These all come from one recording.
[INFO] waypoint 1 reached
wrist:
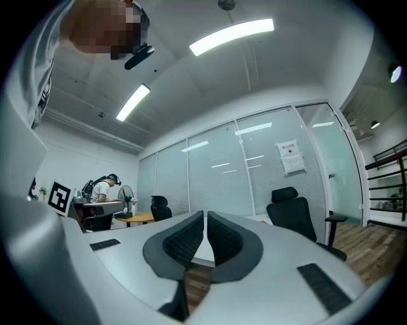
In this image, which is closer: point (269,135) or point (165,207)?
Point (165,207)
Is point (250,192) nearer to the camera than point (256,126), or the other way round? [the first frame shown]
Point (250,192)
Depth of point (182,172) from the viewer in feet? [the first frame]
~6.9 ft
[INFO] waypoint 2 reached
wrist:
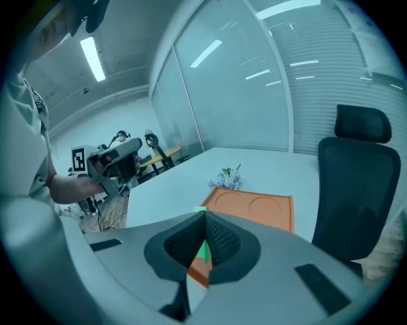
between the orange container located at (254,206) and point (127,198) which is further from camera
Point (127,198)
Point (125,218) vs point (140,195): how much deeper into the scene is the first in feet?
~3.0 ft
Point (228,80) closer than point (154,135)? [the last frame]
Yes
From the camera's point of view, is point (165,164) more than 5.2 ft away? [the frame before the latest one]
Yes
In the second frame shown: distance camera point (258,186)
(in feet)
~1.2 ft
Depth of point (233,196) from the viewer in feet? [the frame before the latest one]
~4.8 ft
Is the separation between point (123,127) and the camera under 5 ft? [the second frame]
No
